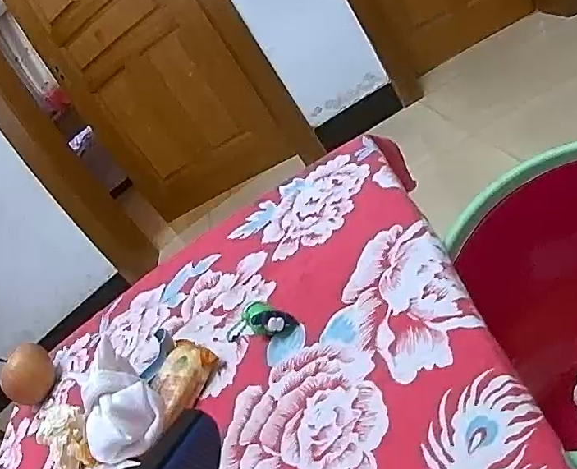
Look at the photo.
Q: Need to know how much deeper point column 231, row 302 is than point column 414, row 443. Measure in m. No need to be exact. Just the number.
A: 0.20
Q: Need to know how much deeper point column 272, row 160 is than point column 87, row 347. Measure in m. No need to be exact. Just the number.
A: 1.66
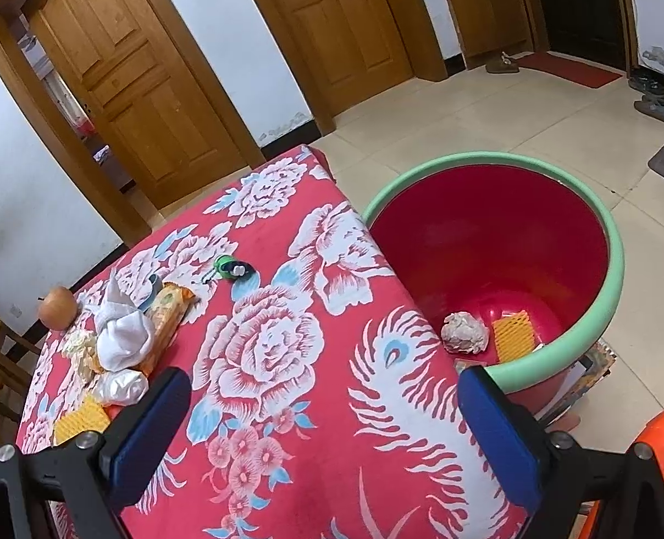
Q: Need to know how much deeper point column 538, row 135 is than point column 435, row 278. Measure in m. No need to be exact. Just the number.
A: 0.74
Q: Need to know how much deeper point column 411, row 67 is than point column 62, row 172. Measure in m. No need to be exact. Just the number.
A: 0.71
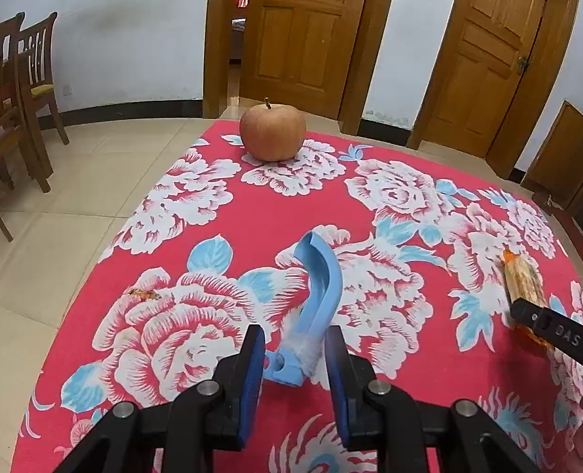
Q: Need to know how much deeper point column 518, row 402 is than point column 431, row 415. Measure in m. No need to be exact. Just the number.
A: 0.08
